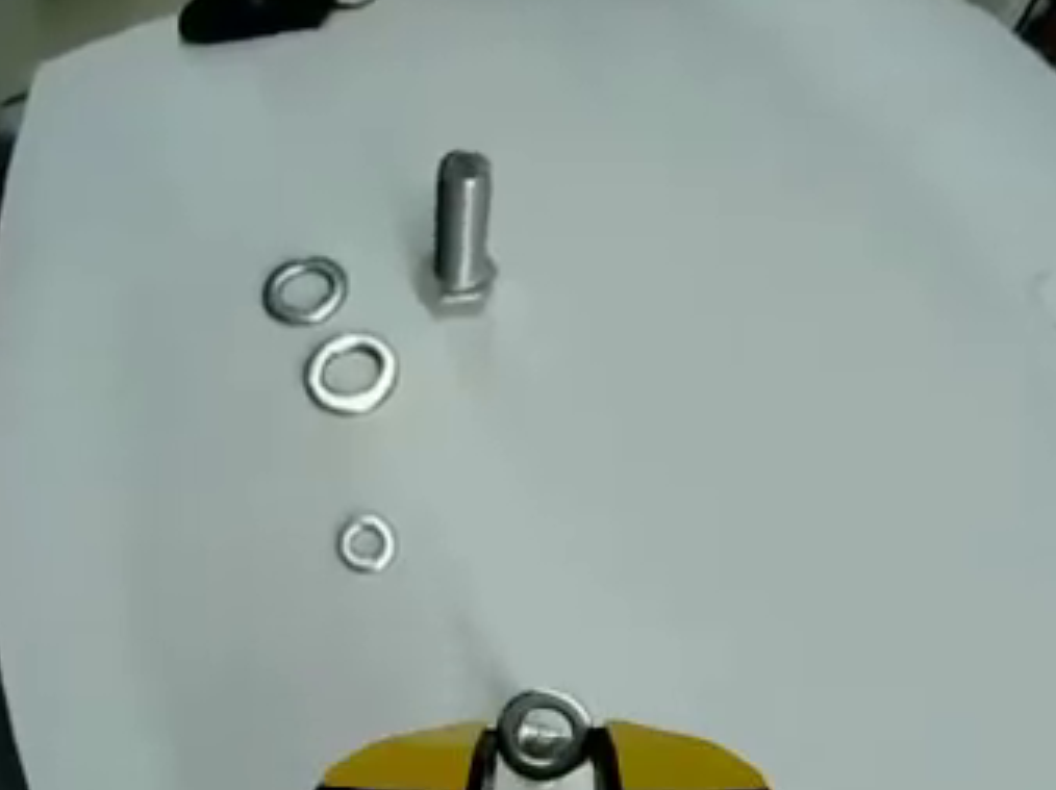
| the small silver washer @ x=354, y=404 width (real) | 4 cm |
